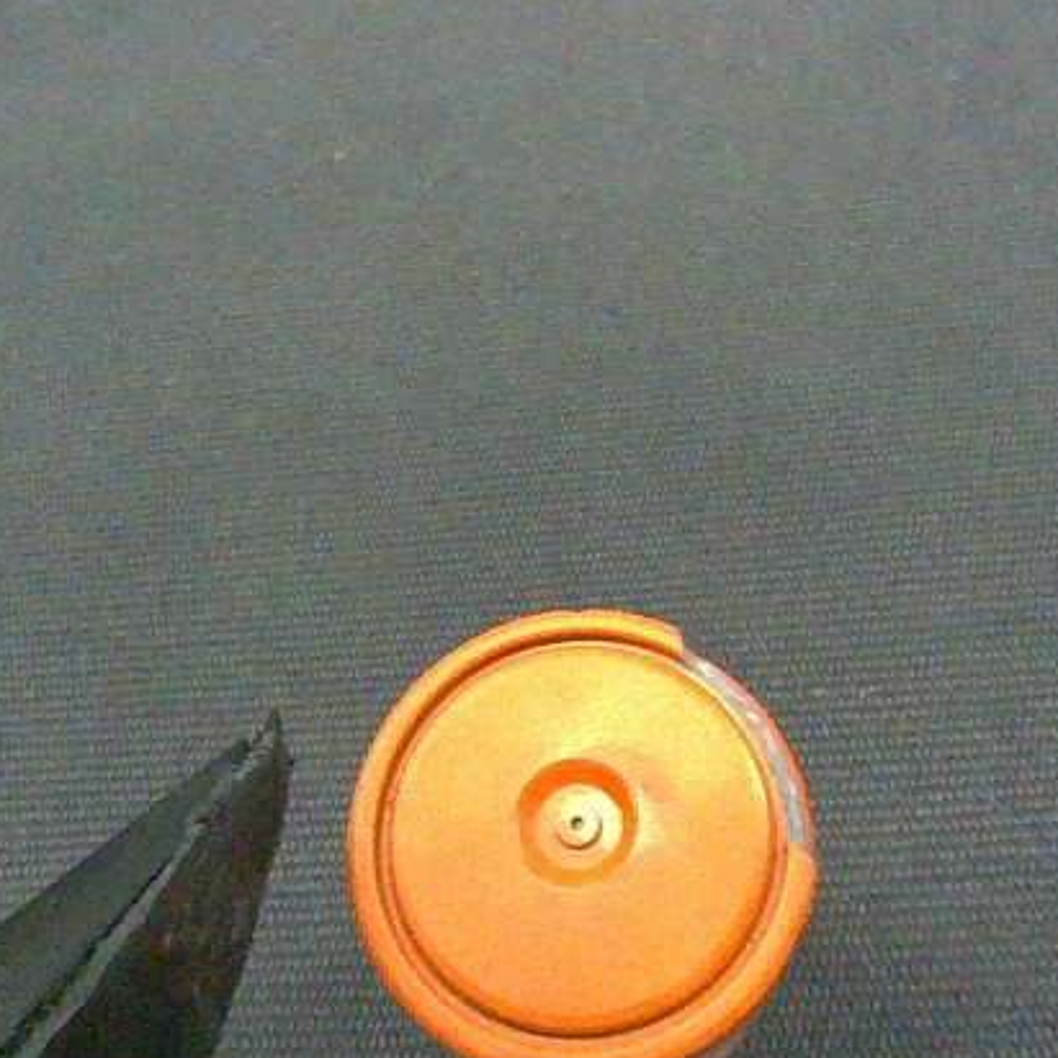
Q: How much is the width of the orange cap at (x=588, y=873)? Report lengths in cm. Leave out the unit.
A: 4.4
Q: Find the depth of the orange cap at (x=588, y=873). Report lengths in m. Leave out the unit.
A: 0.097
